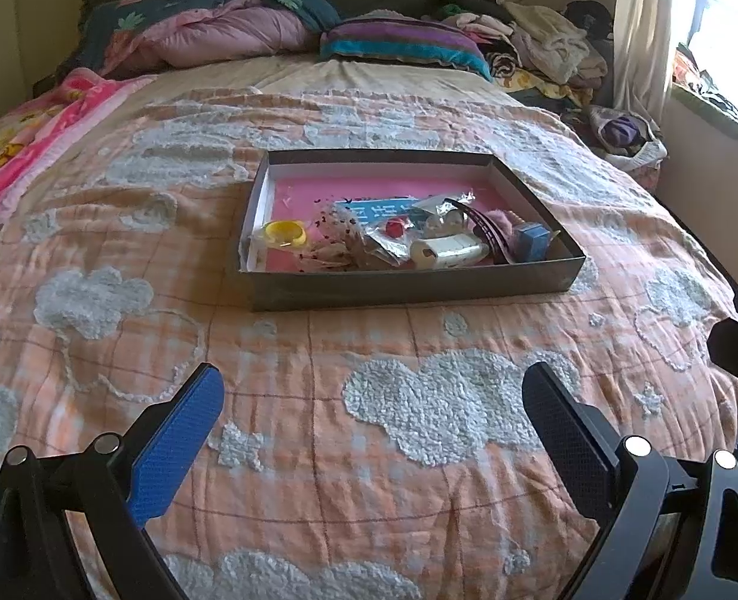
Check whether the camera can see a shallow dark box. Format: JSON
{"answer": true}
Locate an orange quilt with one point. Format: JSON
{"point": [312, 365]}
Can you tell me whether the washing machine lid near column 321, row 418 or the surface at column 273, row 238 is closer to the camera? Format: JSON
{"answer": null}
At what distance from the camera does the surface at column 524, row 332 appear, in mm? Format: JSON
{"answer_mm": 290}
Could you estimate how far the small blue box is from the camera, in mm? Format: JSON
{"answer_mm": 301}
